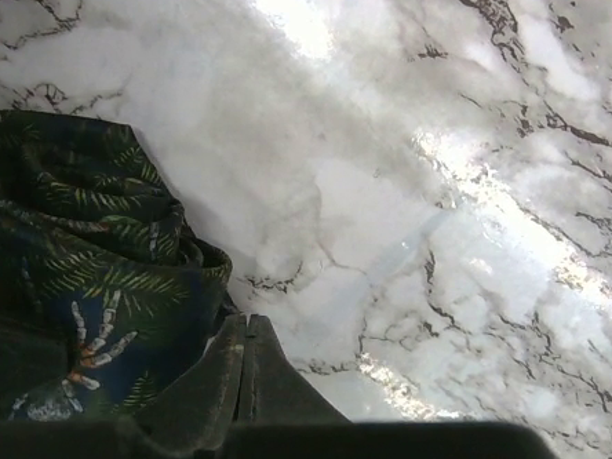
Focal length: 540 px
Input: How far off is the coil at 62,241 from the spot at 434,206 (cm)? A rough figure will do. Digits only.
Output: 11
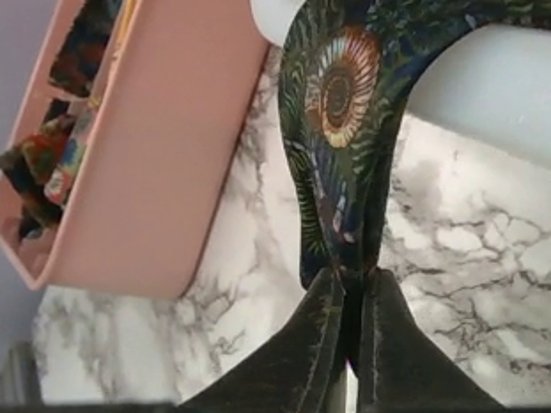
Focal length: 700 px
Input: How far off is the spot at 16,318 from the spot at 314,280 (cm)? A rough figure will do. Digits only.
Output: 72
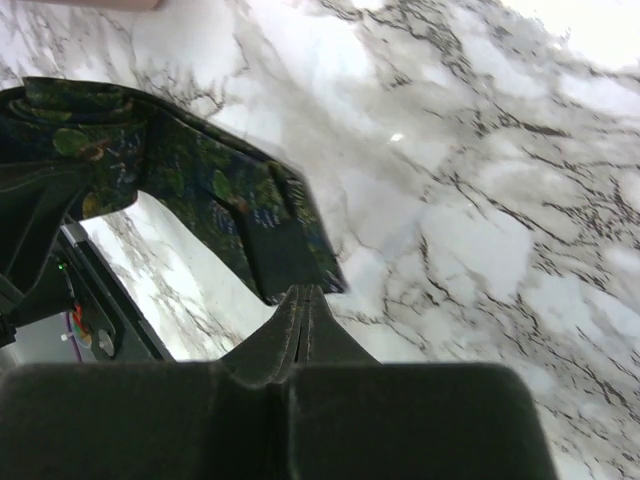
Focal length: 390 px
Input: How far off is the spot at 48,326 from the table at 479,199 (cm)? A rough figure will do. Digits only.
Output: 59
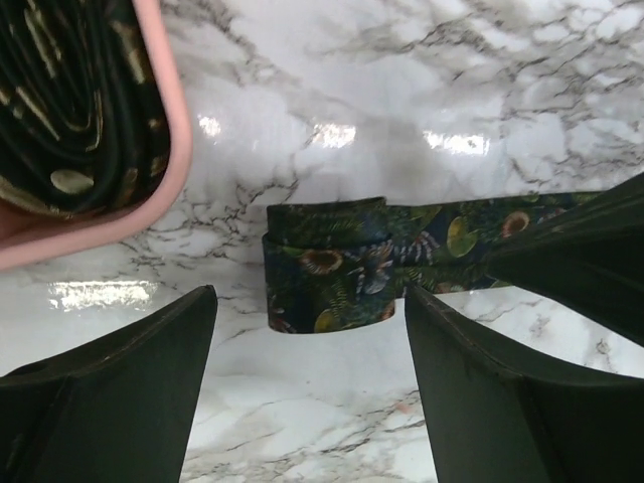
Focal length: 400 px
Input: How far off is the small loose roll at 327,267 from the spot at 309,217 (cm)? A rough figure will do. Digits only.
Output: 2
